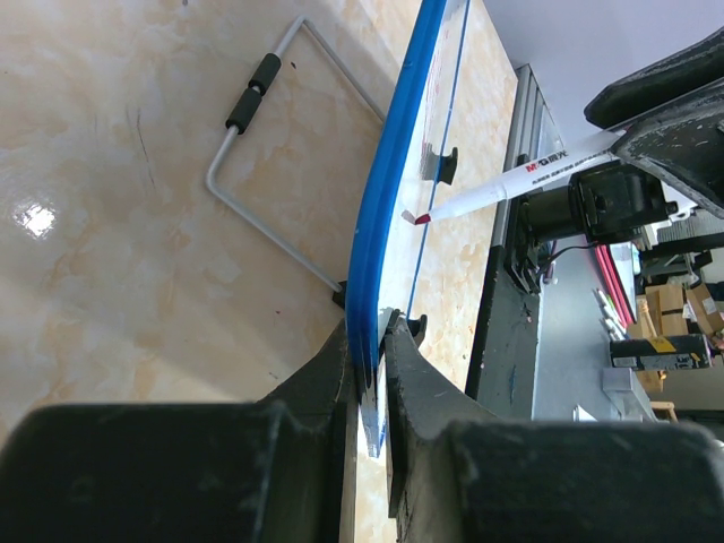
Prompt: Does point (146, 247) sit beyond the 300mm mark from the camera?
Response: No.

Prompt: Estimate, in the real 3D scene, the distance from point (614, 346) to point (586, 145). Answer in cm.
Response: Around 76.3cm.

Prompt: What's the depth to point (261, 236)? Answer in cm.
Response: Around 23.5cm.

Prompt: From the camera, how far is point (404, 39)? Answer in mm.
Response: Around 396mm.

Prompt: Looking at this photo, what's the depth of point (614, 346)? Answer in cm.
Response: Around 79.9cm.

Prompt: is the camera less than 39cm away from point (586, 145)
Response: Yes.

